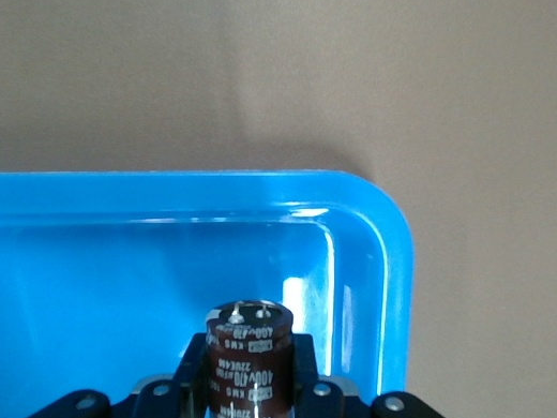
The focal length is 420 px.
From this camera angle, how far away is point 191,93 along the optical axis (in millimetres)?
172

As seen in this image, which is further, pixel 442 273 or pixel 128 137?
pixel 442 273

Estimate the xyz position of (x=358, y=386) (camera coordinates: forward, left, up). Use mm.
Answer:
(181, -35, -78)

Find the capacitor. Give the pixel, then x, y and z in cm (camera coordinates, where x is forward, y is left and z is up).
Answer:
(249, 391), at (12.5, 0.9, -5.5)

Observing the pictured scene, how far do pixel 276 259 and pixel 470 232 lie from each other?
3.68 inches

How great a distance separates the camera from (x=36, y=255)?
174mm

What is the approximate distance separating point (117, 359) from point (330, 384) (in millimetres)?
111

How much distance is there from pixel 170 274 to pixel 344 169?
8.9cm

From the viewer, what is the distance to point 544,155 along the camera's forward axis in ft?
0.637

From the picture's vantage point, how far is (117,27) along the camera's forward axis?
0.165 m

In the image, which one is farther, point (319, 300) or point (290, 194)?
point (319, 300)

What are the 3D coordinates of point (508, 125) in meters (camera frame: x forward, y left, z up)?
(0.190, -0.105, 0.038)

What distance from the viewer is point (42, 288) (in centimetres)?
17.7

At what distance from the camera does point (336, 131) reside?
0.182 m

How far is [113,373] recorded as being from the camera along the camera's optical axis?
18.7 cm

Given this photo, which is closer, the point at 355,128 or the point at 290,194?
the point at 290,194

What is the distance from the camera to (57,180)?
0.458 feet

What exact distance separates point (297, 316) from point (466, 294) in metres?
0.085
